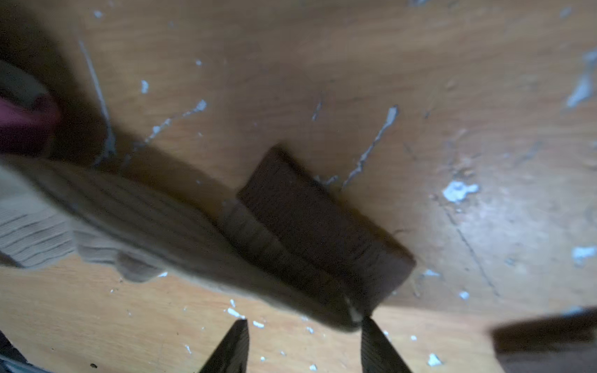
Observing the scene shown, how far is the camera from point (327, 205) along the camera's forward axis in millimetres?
86

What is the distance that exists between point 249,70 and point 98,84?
0.07 m

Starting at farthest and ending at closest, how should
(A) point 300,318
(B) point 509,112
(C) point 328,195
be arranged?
1. (A) point 300,318
2. (C) point 328,195
3. (B) point 509,112

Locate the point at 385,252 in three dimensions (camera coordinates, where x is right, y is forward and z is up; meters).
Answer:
(0.032, 0.087, -0.023)

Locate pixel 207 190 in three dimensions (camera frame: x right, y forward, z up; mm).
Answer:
(-39, 100, -2)

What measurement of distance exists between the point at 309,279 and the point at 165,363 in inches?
6.97

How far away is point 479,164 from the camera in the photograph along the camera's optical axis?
6.9 cm

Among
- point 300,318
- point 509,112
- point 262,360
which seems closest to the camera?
point 509,112

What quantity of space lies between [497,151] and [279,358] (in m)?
0.14

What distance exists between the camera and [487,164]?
0.225ft

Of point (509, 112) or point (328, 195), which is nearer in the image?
point (509, 112)

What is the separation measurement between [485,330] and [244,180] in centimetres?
11.0

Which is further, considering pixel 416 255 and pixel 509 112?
pixel 416 255

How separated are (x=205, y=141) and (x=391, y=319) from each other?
105mm

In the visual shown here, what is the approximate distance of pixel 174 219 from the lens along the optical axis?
0.303ft

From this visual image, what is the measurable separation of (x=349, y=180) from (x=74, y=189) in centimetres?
9.5

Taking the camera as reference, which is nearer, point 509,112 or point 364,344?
point 509,112

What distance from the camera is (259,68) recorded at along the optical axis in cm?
7.5

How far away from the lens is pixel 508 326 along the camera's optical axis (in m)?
0.09

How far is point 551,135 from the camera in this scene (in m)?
0.06

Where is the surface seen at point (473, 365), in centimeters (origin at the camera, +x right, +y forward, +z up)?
(7.6, 10.0, -7.3)

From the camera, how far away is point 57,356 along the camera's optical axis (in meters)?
0.26

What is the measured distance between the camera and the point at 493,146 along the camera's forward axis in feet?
0.22
